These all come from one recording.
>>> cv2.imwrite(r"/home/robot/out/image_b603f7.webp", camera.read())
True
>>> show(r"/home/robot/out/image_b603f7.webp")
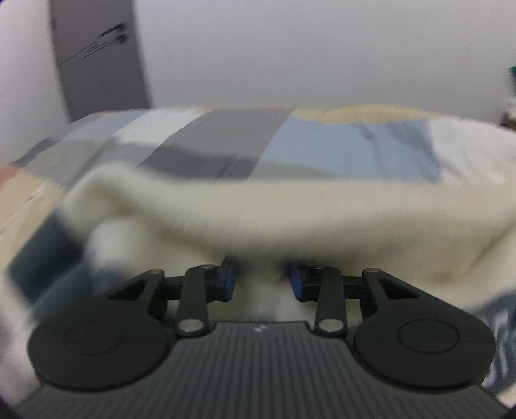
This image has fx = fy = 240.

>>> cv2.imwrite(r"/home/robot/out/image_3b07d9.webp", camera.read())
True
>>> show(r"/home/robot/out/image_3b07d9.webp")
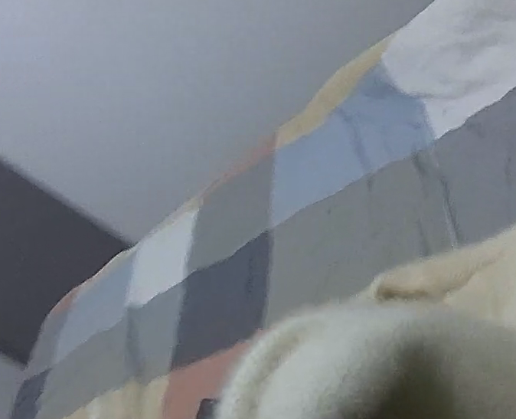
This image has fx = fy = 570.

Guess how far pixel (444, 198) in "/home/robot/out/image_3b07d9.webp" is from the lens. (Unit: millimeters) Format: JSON {"value_mm": 506}
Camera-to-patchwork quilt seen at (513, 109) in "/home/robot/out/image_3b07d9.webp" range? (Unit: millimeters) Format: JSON {"value_mm": 494}
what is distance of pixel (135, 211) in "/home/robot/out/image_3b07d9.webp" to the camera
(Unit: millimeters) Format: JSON {"value_mm": 1631}
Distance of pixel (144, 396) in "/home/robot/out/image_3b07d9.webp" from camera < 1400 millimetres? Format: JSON {"value": true}
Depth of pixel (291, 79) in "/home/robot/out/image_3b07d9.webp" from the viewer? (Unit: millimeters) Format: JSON {"value_mm": 1325}
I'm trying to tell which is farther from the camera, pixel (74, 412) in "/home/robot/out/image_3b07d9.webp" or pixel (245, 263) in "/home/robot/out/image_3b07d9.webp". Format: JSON {"value": "pixel (74, 412) in \"/home/robot/out/image_3b07d9.webp\""}
